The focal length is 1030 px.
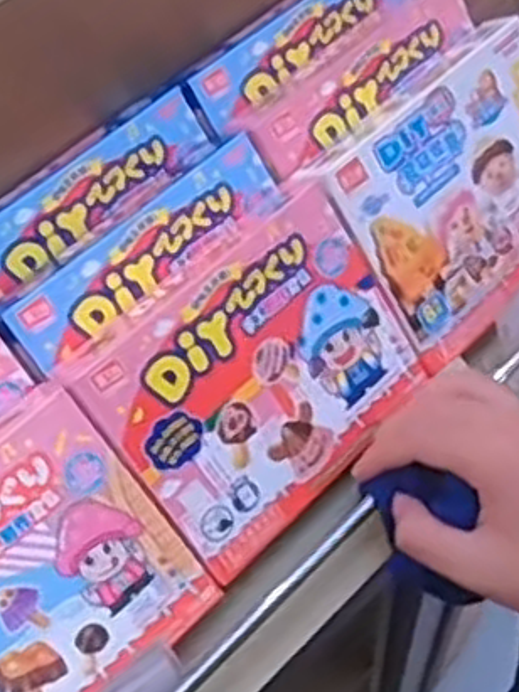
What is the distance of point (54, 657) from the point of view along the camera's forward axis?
44.3cm

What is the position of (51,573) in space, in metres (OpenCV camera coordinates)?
(-0.088, 0.097, 0.441)

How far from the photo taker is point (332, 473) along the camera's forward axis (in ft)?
1.676

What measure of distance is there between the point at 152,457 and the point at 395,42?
25.7 centimetres

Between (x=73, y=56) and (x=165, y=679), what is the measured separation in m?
0.329

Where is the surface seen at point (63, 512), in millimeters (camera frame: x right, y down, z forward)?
(-83, 71, 441)

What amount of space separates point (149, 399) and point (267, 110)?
0.165 m

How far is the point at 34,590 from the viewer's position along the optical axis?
1.435 ft

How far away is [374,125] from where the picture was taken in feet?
1.757

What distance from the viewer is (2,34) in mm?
576

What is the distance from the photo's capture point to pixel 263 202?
51.5 cm

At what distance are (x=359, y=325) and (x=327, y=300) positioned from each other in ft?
0.075

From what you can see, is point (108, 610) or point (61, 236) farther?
point (61, 236)

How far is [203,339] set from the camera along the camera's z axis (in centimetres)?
46.6

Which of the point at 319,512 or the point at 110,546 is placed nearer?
the point at 110,546

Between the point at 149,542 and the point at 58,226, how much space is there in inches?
6.21

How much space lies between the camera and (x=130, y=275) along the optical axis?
0.484 m

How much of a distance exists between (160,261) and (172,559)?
13.9 centimetres

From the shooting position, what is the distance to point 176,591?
0.468 meters

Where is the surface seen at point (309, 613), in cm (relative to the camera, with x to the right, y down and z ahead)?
(2.4, 13.1, 50.5)
